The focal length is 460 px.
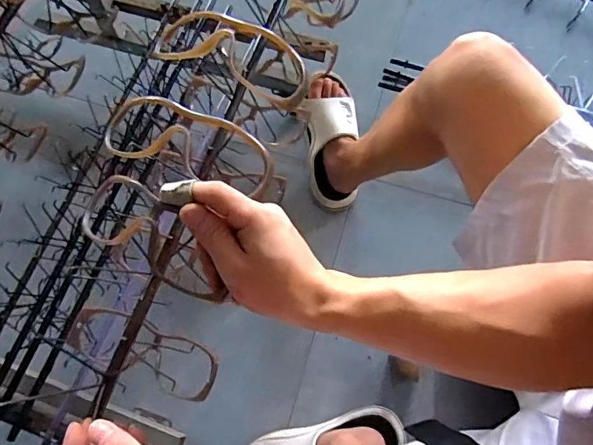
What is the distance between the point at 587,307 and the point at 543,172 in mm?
162

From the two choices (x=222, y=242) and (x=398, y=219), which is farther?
(x=398, y=219)

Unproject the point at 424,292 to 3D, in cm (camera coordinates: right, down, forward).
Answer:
(9.0, 4.9, 33.8)

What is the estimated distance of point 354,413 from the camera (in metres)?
0.732

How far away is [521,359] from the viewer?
0.333m

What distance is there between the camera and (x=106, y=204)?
2.113 ft

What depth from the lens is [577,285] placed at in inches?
12.77

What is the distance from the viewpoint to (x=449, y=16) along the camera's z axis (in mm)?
1021

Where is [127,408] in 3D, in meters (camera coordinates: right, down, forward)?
(-0.257, 0.281, 0.683)

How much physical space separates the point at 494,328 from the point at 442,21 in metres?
0.880

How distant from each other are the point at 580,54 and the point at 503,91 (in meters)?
0.691

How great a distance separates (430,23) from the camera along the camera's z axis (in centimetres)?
101.5

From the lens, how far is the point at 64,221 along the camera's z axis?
2.030 ft

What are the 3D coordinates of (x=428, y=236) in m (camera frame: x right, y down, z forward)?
(0.241, 0.025, 0.875)

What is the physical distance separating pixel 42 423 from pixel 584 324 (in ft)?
1.996

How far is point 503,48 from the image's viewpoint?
451 mm

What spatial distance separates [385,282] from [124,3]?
735mm

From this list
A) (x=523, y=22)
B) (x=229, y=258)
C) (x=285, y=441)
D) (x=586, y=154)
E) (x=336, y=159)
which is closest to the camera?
(x=229, y=258)

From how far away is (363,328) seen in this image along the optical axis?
32.5 cm

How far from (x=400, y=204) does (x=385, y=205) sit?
0.095 feet

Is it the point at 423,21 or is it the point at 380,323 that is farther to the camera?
the point at 423,21

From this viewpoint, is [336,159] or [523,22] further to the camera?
[523,22]

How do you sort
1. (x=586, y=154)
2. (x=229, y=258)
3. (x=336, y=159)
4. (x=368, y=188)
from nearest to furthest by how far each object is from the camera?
(x=229, y=258) → (x=586, y=154) → (x=336, y=159) → (x=368, y=188)
